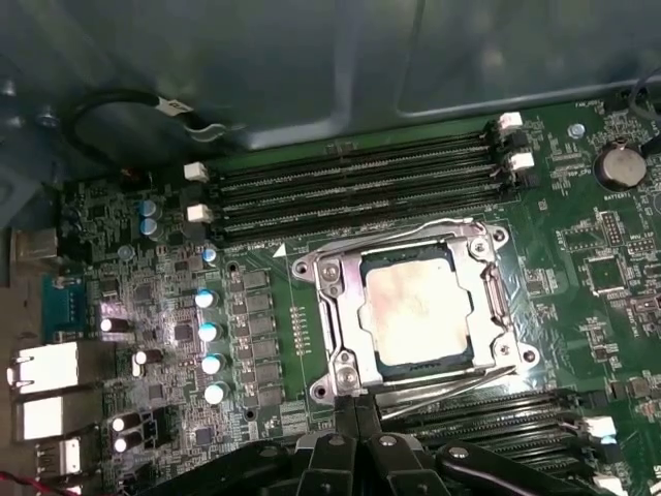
**What is the distance between the camera and the motherboard at pixel (578, 279) (cm)? Just the number.**
19.0

**Is point (395, 397) less than 7.2 cm out from the lens?**
No

**Camera distance of the cpu at pixel (419, 309) (cm)? Just the number.**
18.1

**Need depth of point (38, 154) from the camera. (in cm) Just the number.**
15.3

**Length of the straight line joining the motherboard at pixel (578, 279) and the cpu at pixel (419, 309) (cm)? Just the number.**
7.9

**Which is further into the scene, point (237, 171) or point (315, 81)?**
point (237, 171)

